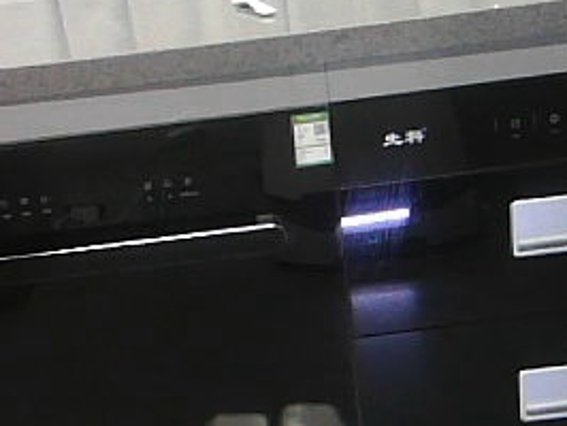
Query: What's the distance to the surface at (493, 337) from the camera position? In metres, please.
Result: 1.34 meters
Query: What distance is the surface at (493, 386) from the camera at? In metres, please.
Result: 1.36 meters
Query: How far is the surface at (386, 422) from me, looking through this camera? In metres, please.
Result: 1.37 meters
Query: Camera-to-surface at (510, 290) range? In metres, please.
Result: 1.32 meters
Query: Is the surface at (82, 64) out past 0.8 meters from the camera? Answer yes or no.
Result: yes
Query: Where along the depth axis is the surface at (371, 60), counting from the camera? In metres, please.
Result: 1.20 meters
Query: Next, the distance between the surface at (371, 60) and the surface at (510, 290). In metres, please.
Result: 0.35 meters
